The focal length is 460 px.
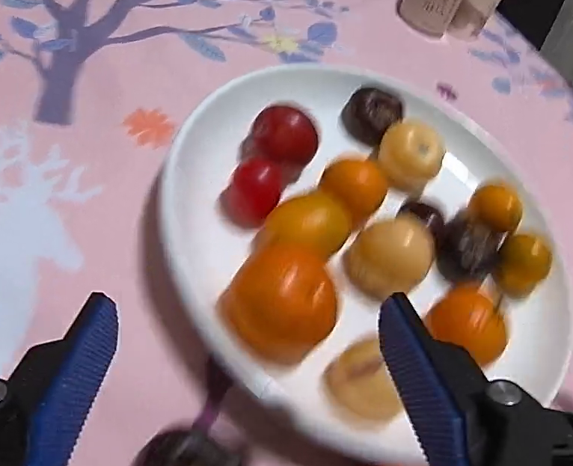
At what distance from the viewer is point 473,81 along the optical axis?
0.458 metres

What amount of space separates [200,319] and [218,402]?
0.043m

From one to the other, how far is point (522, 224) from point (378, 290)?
0.460 ft

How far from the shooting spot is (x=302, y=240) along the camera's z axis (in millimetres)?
208

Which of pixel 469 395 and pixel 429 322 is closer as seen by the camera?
pixel 469 395

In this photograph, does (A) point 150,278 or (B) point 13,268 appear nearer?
(B) point 13,268

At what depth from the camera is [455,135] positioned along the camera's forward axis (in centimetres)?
32.0

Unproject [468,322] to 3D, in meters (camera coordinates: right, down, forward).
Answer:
(0.086, 0.043, 0.202)

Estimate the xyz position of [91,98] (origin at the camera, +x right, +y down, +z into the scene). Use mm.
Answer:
(-123, -84, 263)

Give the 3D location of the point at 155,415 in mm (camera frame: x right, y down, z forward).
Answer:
(-52, 76, 172)

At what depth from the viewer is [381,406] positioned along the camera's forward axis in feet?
0.585

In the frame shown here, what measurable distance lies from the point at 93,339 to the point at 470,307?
0.557 feet

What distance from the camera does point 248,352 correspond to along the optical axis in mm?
181

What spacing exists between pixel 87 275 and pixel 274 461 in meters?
0.117

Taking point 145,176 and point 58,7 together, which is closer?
point 145,176

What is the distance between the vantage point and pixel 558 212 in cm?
35.6

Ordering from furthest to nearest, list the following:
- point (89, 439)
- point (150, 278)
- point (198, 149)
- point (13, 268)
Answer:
point (198, 149) → point (150, 278) → point (13, 268) → point (89, 439)

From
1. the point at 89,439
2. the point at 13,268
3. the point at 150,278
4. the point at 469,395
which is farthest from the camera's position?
the point at 150,278

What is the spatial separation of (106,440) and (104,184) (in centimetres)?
13.2

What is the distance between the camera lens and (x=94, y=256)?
0.203 meters

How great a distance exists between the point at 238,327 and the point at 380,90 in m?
0.202

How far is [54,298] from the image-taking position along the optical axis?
0.183 metres

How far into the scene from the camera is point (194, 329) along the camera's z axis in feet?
0.658
